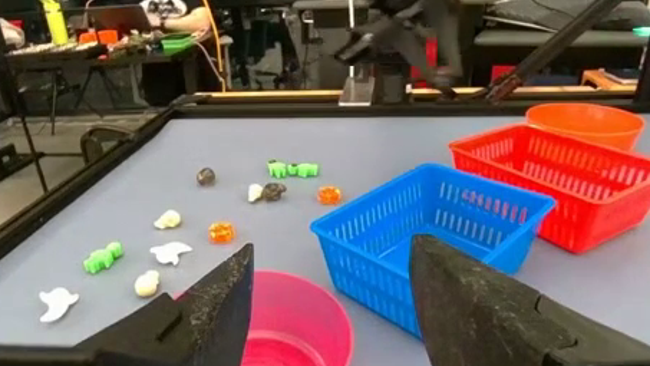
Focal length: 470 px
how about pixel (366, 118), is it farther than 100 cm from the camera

No

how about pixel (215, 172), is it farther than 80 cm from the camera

No

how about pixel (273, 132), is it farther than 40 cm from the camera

Yes

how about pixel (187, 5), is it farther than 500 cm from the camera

No

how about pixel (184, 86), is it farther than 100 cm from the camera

Yes

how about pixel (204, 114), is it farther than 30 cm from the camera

Yes

